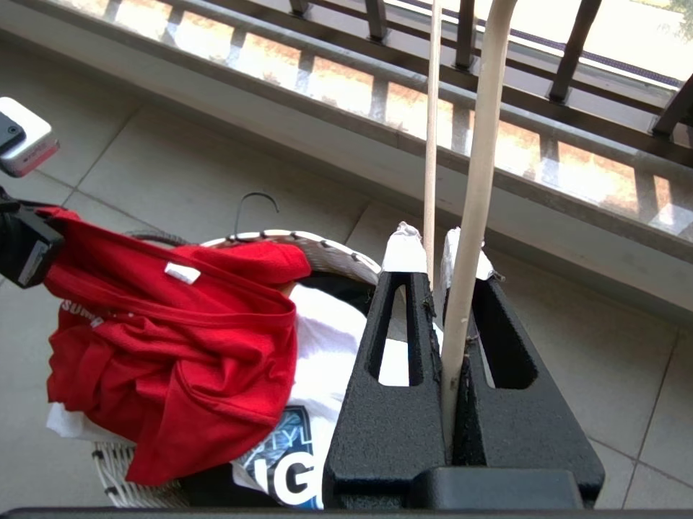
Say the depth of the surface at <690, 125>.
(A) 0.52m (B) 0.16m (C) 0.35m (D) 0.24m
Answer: A
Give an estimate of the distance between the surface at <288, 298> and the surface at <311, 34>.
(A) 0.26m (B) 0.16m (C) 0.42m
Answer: C
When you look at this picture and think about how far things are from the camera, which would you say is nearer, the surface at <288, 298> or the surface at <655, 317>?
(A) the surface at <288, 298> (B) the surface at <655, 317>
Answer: A
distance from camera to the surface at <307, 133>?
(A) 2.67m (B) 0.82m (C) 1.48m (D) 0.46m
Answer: B
